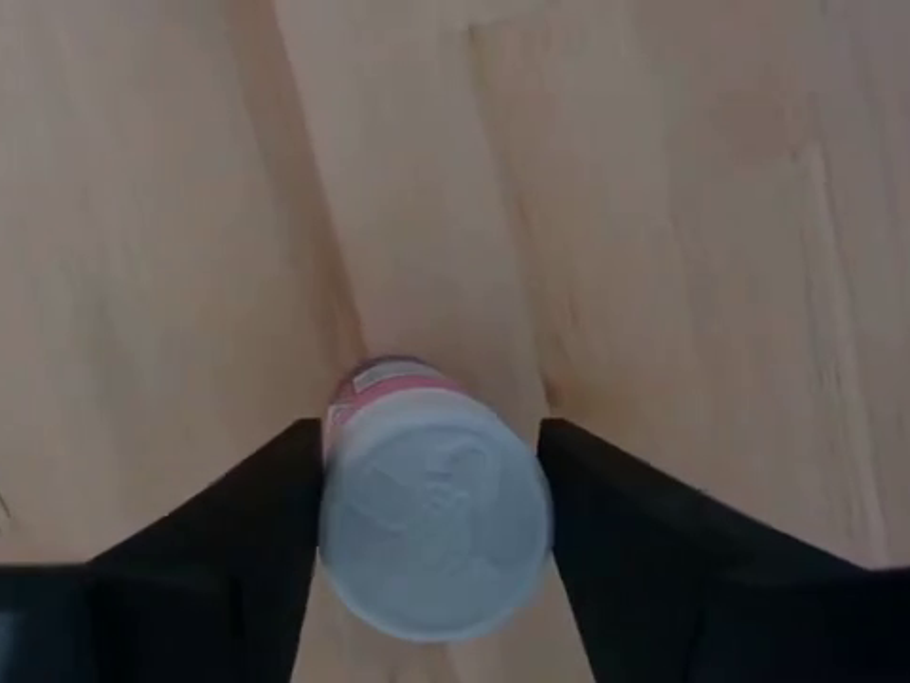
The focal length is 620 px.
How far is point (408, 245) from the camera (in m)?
0.173
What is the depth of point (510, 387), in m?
0.180
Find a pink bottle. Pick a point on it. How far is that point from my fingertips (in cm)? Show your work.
Where the fingertips would meet: pixel (438, 454), depth ≈ 11.0 cm
Pink bottle: pixel (433, 503), depth ≈ 9.6 cm
Forward = object depth - fingertip depth = 9.6 - 11.0 = -1.4 cm
Right of the fingertips ≈ -0.2 cm
Down from the fingertips ≈ 0.5 cm
Total distance = √(forward² + right² + down²) = √((-1.4)² + (-0.2)² + 0.5²) = 1.5 cm
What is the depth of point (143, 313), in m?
0.169
